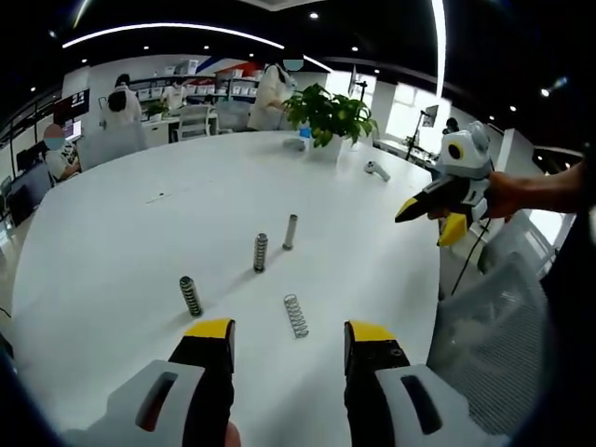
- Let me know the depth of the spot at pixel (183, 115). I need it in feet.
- Its depth is about 7.1 ft.
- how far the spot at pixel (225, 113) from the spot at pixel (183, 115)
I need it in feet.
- The distance is about 2.2 ft.
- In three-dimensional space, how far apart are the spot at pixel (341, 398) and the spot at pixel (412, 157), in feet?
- Approximately 10.8 ft.
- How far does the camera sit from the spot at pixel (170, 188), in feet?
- Its depth is about 1.4 ft.
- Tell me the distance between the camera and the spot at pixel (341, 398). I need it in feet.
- 0.5 ft or so.
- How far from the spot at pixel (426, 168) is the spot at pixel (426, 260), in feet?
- It comes to 9.5 ft.
